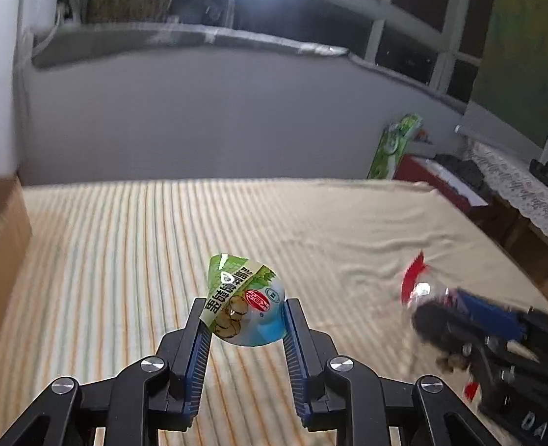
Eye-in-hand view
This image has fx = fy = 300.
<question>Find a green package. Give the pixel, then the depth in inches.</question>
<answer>x=392, y=145, 36.8 inches</answer>
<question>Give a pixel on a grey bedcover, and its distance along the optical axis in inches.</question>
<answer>not in view</answer>
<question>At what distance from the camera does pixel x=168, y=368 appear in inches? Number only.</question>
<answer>2.8</answer>
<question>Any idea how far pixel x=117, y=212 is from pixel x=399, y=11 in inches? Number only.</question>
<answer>77.3</answer>
